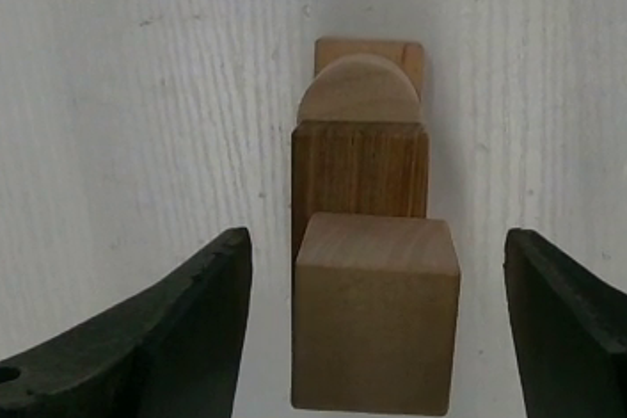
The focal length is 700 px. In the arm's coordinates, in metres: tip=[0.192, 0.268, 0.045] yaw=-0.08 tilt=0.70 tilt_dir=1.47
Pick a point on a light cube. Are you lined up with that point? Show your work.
Light cube: at (375, 310)
Where the gripper would land if lowered straight down: (382, 226)
Error right in the picture ~ -0.002 m
Error up in the picture ~ -0.006 m
Picture right, in the arm's axes = (cos(yaw), sin(yaw)) = (cos(-0.08), sin(-0.08)) = (0.997, -0.080)
Picture up, in the arm's axes = (-sin(yaw), cos(yaw)) = (0.080, 0.997)
Move = error right * picture right + error up * picture up = -0.002 * (0.997, -0.080) + (-0.006) * (0.080, 0.997) = (-0.002, -0.006) m
Goal = tip + move = (0.192, 0.268) + (-0.002, -0.006) = (0.190, 0.262) m
Length of the move = sqrt((-0.002)**2 + (-0.006)**2) = 0.006 m
Lined up (within 0.02 m)? 0.006 < 0.02, so yes
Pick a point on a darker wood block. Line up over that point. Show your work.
Darker wood block: at (361, 171)
Where the gripper would land if lowered straight down: (382, 226)
Error right in the picture ~ -0.004 m
Error up in the picture ~ 0.012 m
Picture right, in the arm's axes = (cos(yaw), sin(yaw)) = (cos(-0.08), sin(-0.08)) = (0.997, -0.080)
Picture up, in the arm's axes = (-sin(yaw), cos(yaw)) = (0.080, 0.997)
Move = error right * picture right + error up * picture up = -0.004 * (0.997, -0.080) + 0.012 * (0.080, 0.997) = (-0.003, 0.012) m
Goal = tip + move = (0.192, 0.268) + (-0.003, 0.012) = (0.189, 0.280) m
Length of the move = sqrt((-0.003)**2 + 0.012**2) = 0.012 m
Lined up to begin with (within 0.02 m)? 0.012 < 0.02, so yes
